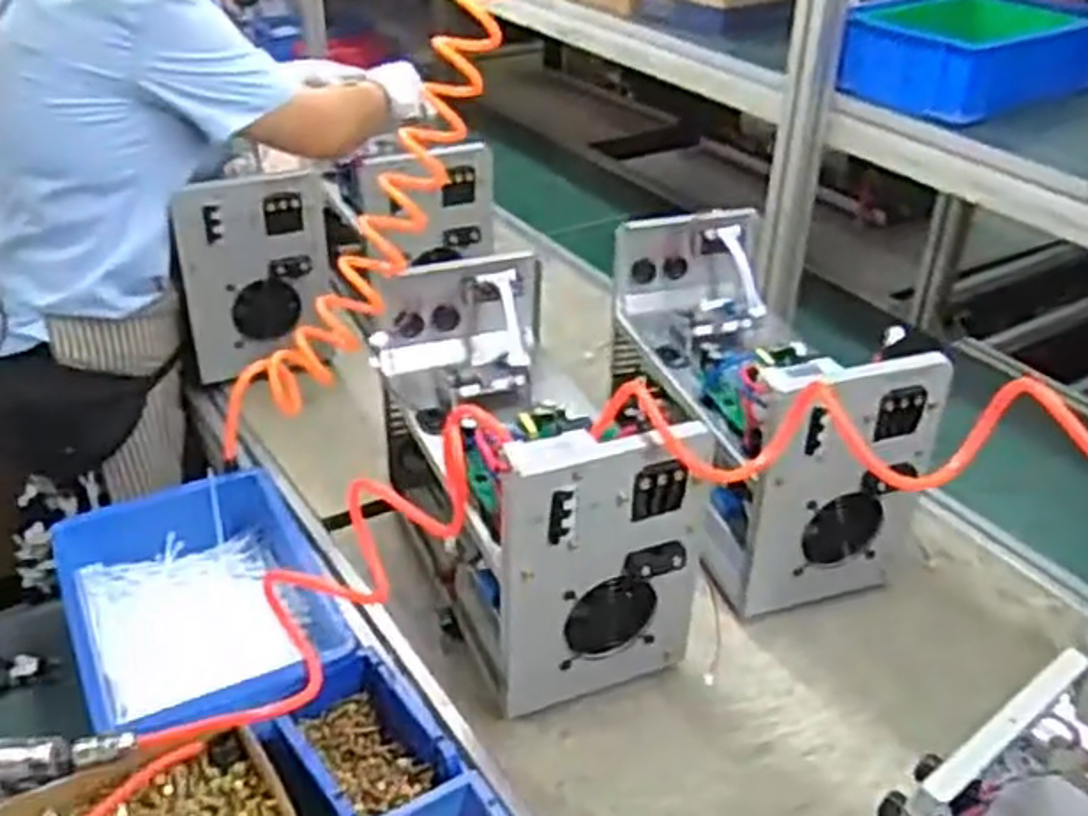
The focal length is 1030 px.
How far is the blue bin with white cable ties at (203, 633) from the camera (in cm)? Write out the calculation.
Edge pixels: (69, 637), (322, 563)
Real size ≈ 24.2 cm
Size in the image = sqrt((322 - 69)^2 + (637 - 563)^2) = 264 px
Depth = focal length * real size / size in the image = 1030 * 24.2 / 264 = 94.4 cm
